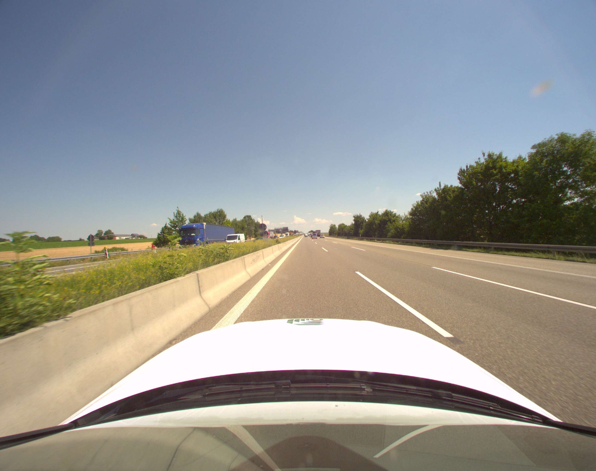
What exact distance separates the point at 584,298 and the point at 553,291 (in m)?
0.59

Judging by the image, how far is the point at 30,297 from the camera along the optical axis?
190 cm

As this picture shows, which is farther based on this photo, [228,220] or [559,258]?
[228,220]

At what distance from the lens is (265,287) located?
660cm

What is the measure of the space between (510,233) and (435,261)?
39.1 ft

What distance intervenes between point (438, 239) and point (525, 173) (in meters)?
10.7

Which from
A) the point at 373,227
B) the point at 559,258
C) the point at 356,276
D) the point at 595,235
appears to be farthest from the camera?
the point at 373,227

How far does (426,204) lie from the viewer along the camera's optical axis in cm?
3117

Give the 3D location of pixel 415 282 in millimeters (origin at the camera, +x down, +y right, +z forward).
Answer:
(1479, 3535, 6951)

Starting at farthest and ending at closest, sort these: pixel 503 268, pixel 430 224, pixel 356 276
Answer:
pixel 430 224 > pixel 503 268 > pixel 356 276

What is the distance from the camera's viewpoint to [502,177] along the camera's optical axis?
19.7 metres

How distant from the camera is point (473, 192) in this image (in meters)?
21.4

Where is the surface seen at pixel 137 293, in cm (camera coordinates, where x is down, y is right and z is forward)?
(78, -220, 298)

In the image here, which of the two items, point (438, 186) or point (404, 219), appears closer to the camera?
point (438, 186)

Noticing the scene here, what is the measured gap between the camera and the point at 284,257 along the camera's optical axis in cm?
1529

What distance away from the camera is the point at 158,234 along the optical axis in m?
40.9

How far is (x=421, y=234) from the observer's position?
3254 centimetres

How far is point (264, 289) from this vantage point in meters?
6.37

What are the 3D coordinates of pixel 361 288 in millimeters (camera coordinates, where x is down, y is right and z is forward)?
(1516, 1703, 6372)

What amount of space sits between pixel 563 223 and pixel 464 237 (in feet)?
29.7

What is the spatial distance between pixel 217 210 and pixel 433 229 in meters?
54.5

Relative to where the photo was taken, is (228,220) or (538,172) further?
(228,220)

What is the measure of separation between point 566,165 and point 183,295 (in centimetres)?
2402
